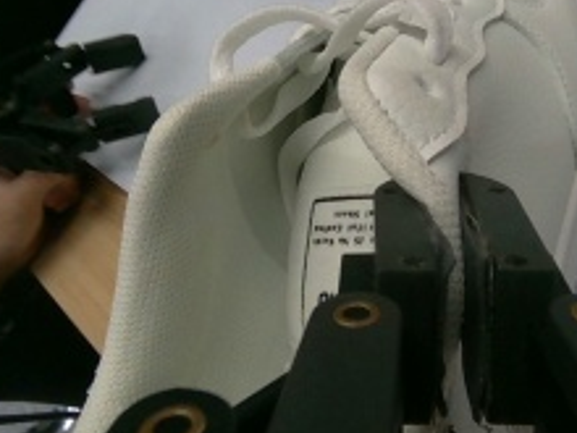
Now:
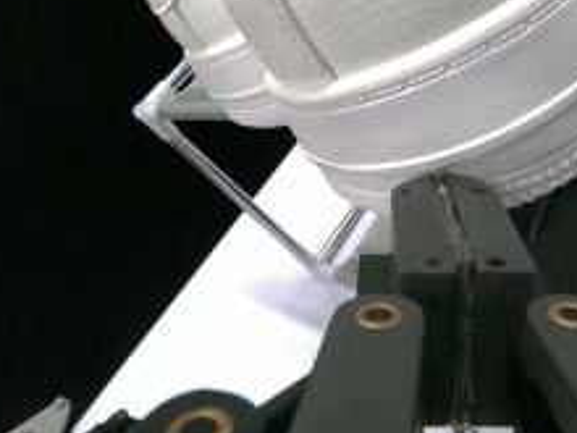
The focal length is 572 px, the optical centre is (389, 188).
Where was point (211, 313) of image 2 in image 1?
out of view
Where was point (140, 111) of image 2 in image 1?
out of view
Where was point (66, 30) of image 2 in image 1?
out of view
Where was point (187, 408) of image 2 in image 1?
on the gripper
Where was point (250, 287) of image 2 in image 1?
out of view
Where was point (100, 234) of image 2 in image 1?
out of view
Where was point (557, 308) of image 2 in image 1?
on the gripper
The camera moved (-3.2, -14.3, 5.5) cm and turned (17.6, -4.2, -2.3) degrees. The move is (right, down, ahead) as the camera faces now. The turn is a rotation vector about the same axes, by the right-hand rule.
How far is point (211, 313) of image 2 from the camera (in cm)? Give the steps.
Match in image 1: out of view, so can't triangulate
Depth: about 51.8 cm
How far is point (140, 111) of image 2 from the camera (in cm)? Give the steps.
Match in image 1: out of view, so can't triangulate
Depth: about 35.7 cm
